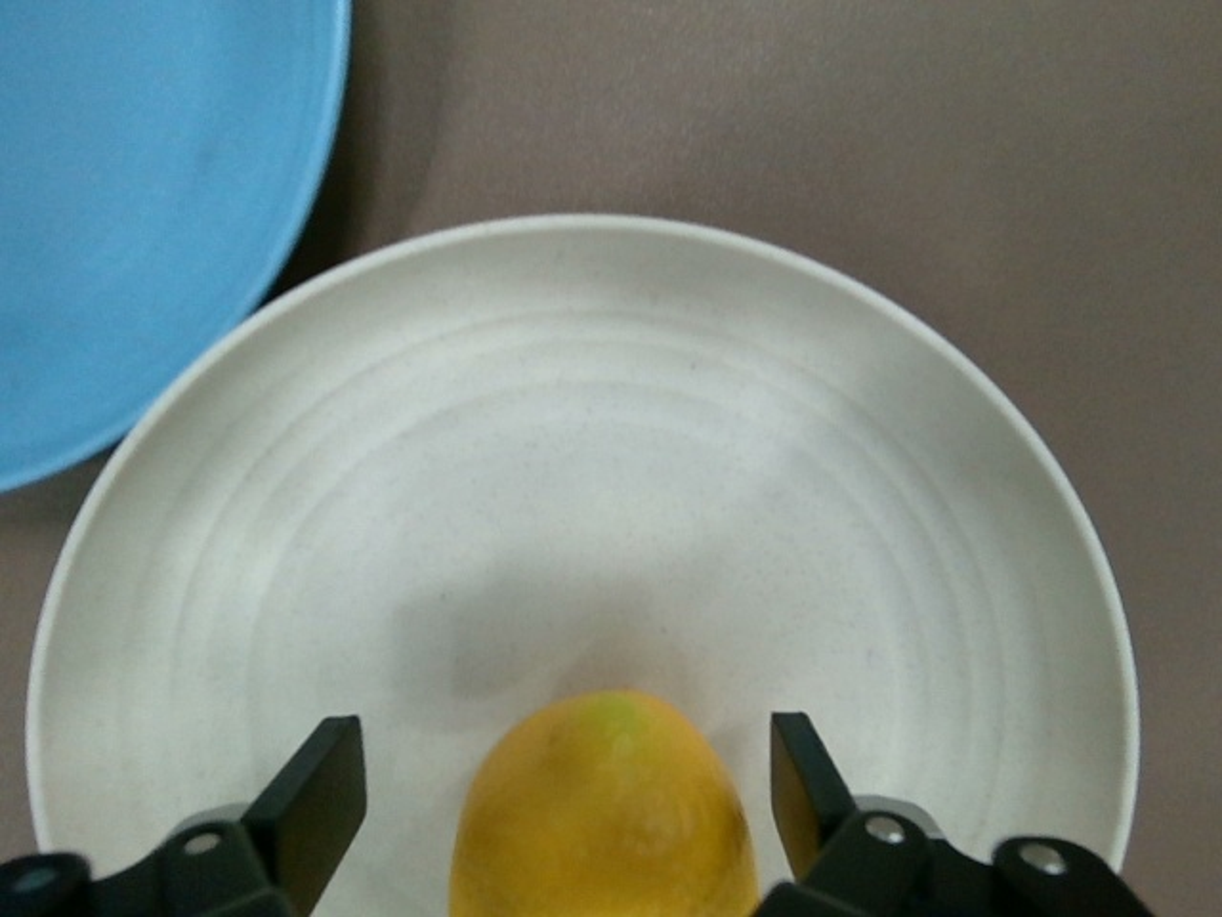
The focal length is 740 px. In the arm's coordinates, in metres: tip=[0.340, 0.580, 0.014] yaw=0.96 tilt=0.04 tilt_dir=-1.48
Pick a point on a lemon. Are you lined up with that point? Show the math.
Lemon: pixel (602, 812)
Going straight down, the gripper lands at: (567, 730)
Gap right in the image ≈ 0.009 m
Gap up in the image ≈ 0.004 m
Image right, in the arm's axes = (cos(yaw), sin(yaw)) = (cos(0.96), sin(0.96)) = (0.574, 0.819)
Image up, in the arm's axes = (-sin(yaw), cos(yaw)) = (-0.819, 0.574)
Move = gap right × image right + gap up × image up = 0.009 × (0.574, 0.819) + 0.004 × (-0.819, 0.574) = (0.002, 0.010) m
Target = tip + move = (0.340, 0.580) + (0.002, 0.010) = (0.342, 0.590) m
Length of the move = √(0.002² + 0.010²) = 0.010 m
Lined up (within 0.02 m)? 0.010 < 0.02, so yes
